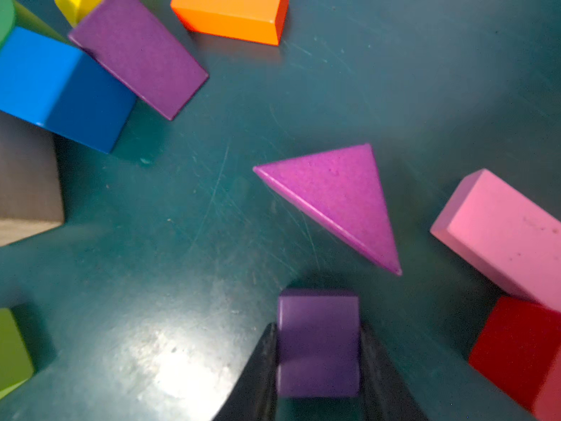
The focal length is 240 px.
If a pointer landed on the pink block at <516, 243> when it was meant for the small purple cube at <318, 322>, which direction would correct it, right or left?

left

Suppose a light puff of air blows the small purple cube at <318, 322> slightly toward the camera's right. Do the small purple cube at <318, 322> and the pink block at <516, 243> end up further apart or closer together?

closer together

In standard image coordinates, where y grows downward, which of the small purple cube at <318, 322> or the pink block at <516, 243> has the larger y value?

the small purple cube

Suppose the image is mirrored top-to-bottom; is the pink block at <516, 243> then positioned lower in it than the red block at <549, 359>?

yes

